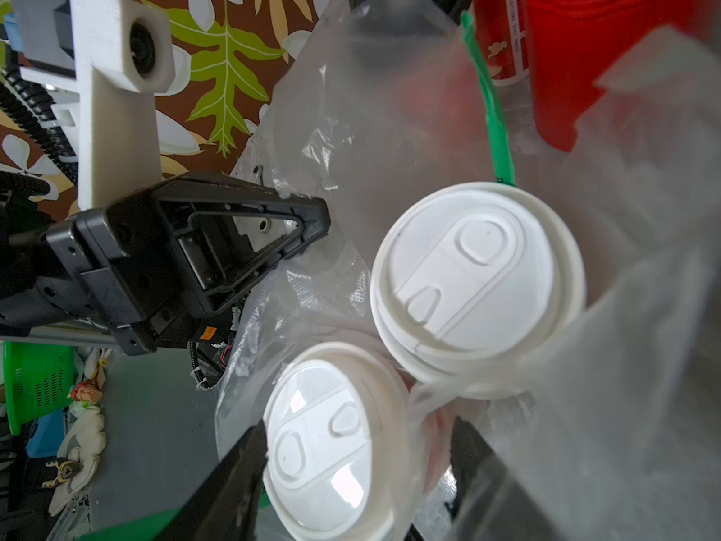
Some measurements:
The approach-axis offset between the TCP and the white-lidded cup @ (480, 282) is 42 millimeters.
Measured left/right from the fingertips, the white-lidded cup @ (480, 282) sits 50 millimeters to the right.
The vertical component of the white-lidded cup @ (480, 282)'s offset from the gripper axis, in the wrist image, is 30 millimeters up.
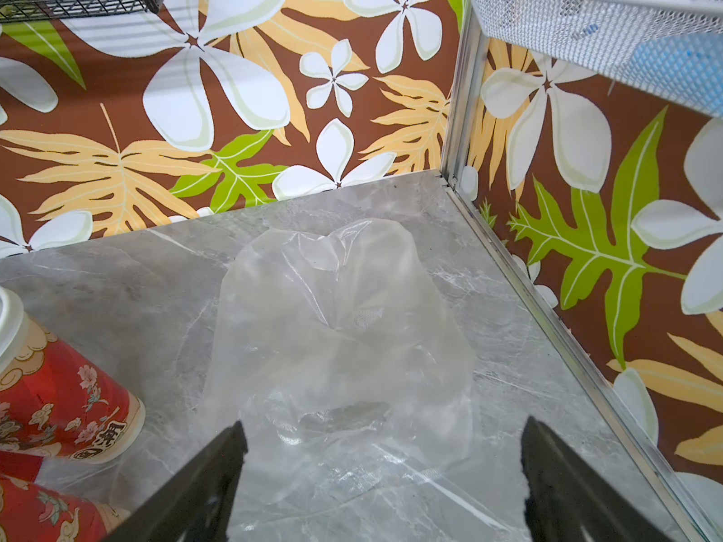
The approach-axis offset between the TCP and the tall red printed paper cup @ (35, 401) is 85 millimeters.
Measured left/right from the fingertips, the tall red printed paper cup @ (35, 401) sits 235 millimeters to the left.
